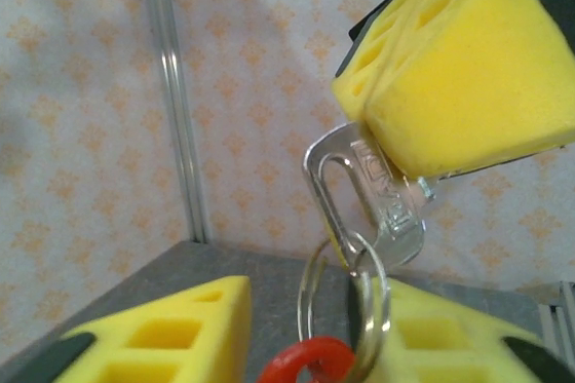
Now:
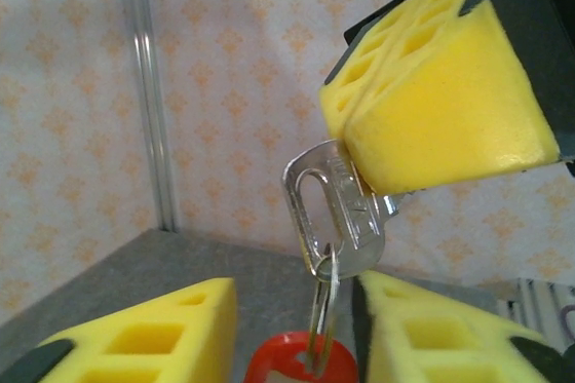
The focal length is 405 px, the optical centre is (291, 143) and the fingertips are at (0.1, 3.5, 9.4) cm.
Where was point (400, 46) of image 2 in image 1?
[414, 21]
